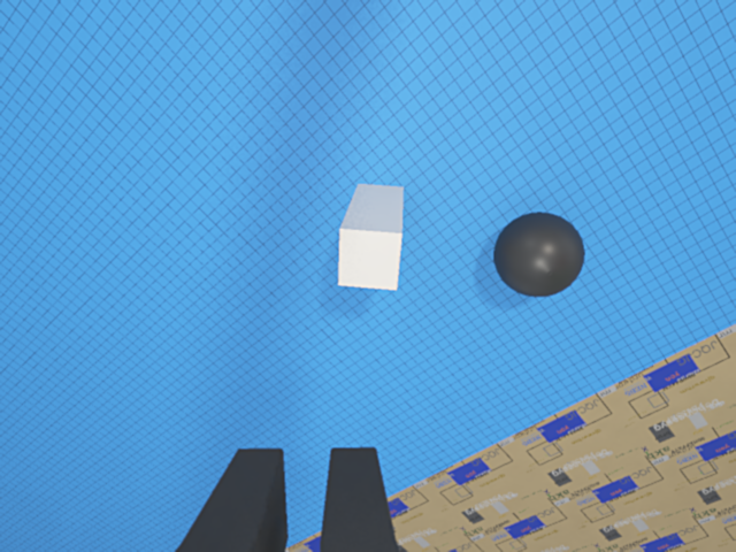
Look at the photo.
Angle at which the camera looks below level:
64°
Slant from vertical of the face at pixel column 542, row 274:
81°
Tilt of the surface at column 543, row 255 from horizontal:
24°
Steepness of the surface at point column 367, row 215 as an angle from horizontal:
90°
